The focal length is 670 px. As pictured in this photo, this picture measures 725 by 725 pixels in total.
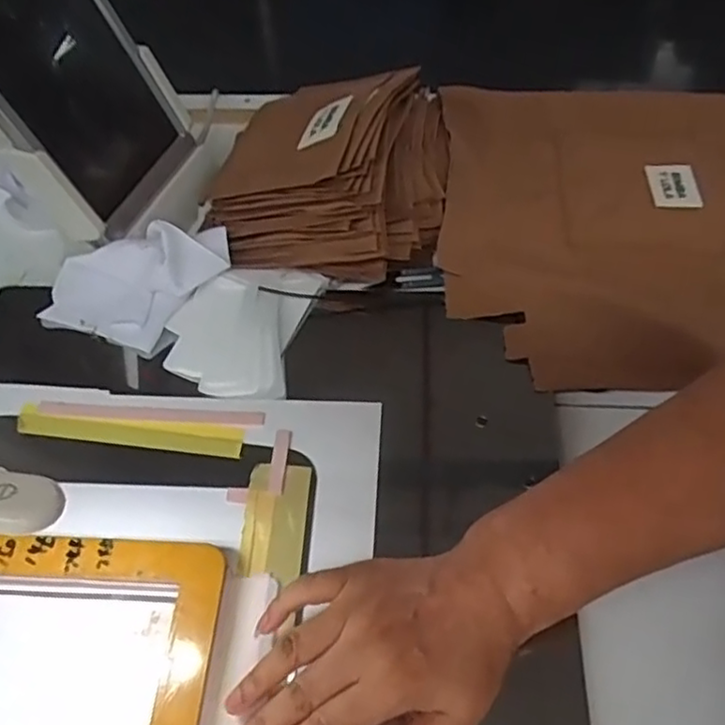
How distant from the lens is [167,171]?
63.7cm

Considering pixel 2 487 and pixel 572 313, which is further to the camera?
pixel 572 313

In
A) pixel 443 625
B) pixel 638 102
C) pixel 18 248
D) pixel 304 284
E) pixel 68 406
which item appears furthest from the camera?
pixel 638 102

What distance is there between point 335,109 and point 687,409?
1.272 feet

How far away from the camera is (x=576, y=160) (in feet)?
2.226

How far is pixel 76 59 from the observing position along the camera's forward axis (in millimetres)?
556

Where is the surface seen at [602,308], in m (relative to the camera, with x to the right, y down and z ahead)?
(0.192, -0.043, 0.532)

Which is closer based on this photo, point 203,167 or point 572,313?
point 572,313

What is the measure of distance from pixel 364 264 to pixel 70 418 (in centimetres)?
25.3

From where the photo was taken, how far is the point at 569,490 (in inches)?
14.45

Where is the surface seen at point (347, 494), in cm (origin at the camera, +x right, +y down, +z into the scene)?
(-1.0, 8.8, 44.6)

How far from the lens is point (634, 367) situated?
50.4 centimetres

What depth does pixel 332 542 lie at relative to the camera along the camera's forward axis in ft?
1.416

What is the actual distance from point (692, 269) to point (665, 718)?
35.4cm

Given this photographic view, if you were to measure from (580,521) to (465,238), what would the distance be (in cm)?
27.6

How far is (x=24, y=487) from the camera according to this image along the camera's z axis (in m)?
0.272

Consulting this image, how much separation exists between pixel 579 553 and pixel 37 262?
1.676 ft

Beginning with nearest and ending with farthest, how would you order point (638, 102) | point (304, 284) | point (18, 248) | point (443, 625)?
point (443, 625) < point (304, 284) < point (18, 248) < point (638, 102)

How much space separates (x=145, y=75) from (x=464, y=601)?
19.24 inches

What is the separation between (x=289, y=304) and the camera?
0.536m

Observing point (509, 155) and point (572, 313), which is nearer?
point (572, 313)

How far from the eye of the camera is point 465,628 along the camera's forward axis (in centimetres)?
35.1

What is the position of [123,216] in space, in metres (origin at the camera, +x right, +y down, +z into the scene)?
(-0.235, -0.144, 0.660)
